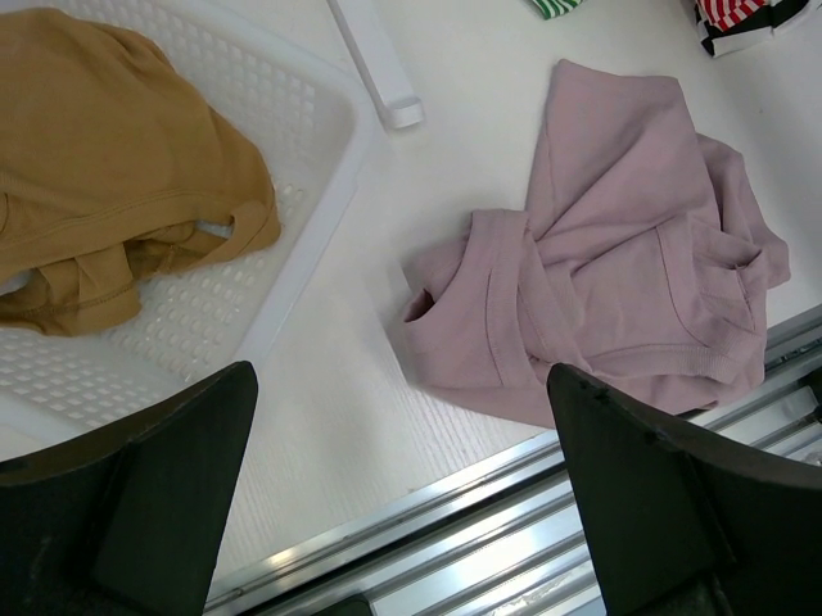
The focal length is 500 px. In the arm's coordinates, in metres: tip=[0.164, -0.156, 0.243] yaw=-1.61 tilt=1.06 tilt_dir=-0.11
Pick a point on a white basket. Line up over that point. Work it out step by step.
White basket: pixel (209, 317)
Going straight down, the gripper lands at: (367, 395)
Gap right in the picture ≈ -0.118 m
Gap up in the picture ≈ 0.054 m
Picture right, in the arm's axes = (cos(yaw), sin(yaw)) = (cos(-1.61), sin(-1.61)) = (-0.039, -0.999)
Picture up, in the arm's axes = (-sin(yaw), cos(yaw)) = (0.999, -0.039)
Move = gap right × picture right + gap up × picture up = -0.118 × (-0.039, -0.999) + 0.054 × (0.999, -0.039) = (0.059, 0.116) m
Target = tip + move = (0.164, -0.156) + (0.059, 0.116) = (0.223, -0.040) m
Distance to move = √(0.059² + 0.116²) = 0.130 m
Already lined up (within 0.02 m)? 0.130 ≥ 0.02, so no
